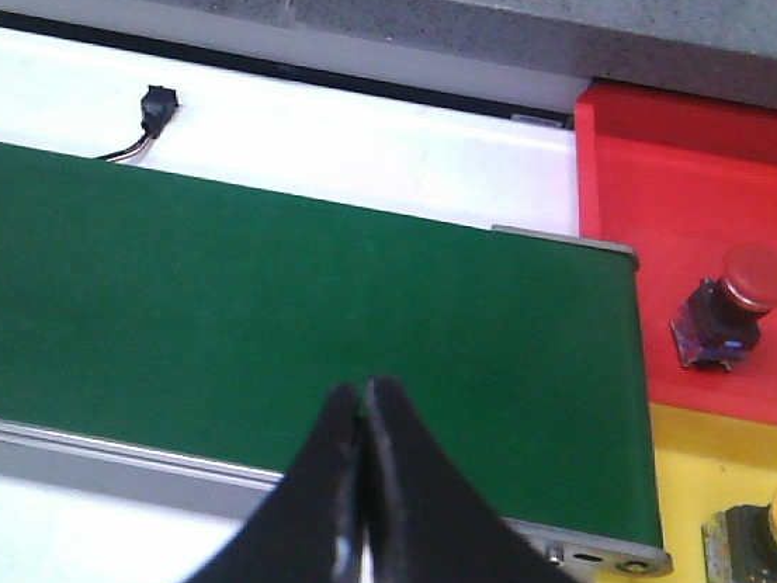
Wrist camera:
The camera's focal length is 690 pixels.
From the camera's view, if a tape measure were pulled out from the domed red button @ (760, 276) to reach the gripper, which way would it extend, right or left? left
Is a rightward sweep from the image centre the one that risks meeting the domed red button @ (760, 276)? yes
